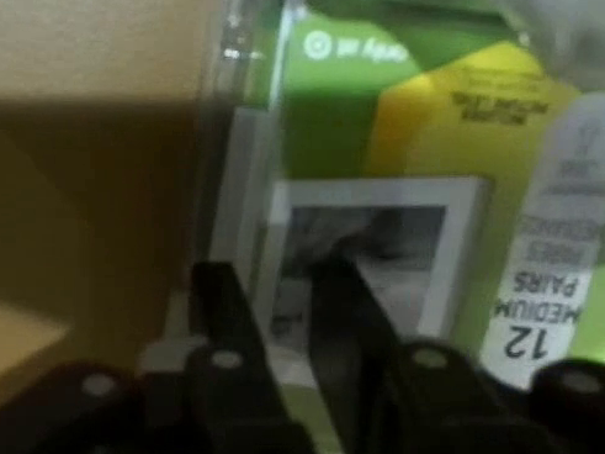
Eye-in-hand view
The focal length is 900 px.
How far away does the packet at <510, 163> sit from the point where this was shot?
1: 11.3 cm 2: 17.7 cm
2

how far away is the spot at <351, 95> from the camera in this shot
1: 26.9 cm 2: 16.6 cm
2

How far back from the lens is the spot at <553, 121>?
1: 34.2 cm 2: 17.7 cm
2

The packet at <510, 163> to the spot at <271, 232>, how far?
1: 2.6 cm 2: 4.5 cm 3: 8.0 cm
2

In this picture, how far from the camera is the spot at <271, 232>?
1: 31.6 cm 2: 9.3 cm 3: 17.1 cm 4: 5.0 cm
3

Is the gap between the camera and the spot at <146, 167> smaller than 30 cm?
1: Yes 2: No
1

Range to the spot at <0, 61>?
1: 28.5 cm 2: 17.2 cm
2

